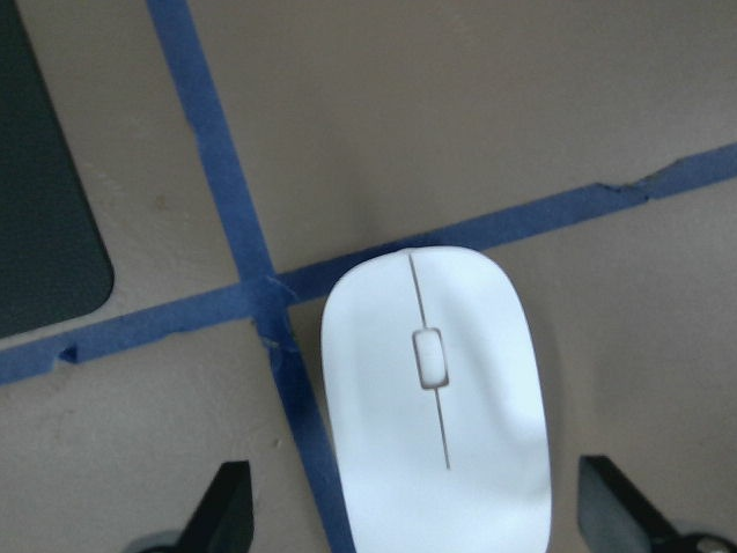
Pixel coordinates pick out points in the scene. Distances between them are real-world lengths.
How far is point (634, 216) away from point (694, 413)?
0.231 feet

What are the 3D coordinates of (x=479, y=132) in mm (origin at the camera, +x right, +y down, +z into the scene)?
(31, -41, 151)

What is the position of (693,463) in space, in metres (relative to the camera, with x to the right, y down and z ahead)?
(0.109, 0.063, 0.180)

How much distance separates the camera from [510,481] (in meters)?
0.152

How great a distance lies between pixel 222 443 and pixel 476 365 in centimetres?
8.1

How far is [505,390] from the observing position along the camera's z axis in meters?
0.148

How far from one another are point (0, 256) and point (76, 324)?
0.027 metres

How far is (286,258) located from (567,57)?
97 mm

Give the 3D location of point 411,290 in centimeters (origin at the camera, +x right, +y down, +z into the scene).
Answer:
(1.2, 0.4, 14.6)

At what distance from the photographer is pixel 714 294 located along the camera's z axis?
167mm

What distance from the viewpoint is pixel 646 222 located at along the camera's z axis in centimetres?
16.1

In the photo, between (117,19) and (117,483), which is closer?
(117,19)

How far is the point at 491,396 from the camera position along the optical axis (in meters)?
0.148

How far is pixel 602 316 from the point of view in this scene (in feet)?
0.544

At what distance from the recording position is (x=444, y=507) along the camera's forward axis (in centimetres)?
15.0

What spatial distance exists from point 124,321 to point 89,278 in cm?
1.5

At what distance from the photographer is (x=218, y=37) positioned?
14.0cm

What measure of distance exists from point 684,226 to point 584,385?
2.26 inches

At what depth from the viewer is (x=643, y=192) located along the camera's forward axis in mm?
159
